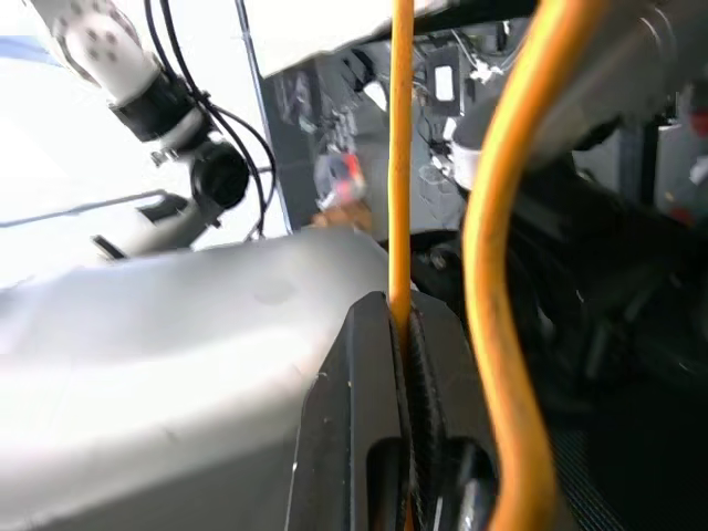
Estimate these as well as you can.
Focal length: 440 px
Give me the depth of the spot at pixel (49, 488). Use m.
0.15m

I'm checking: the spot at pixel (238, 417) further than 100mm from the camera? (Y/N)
Y

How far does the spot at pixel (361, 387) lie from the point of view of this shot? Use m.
0.06m

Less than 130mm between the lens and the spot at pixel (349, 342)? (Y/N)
Y

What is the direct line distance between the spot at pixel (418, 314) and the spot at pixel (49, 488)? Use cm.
15cm

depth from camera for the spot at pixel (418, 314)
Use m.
0.08m

